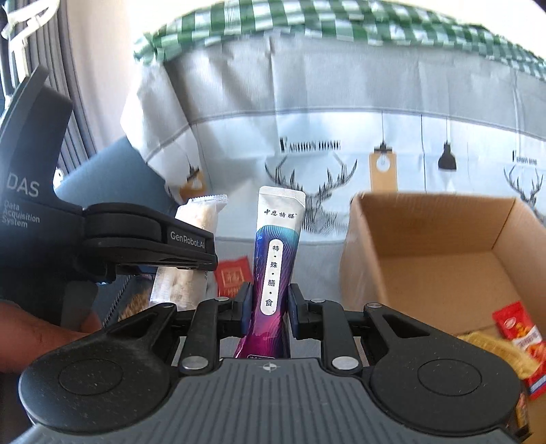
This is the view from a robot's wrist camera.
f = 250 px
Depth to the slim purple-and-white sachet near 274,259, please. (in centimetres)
~15.1 centimetres
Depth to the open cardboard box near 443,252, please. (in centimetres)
~31.2 centimetres
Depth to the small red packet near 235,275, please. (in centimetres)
~34.1 centimetres
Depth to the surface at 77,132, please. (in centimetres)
~64.2 centimetres
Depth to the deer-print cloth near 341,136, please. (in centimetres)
~48.1 centimetres
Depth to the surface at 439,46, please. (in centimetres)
~36.0 centimetres
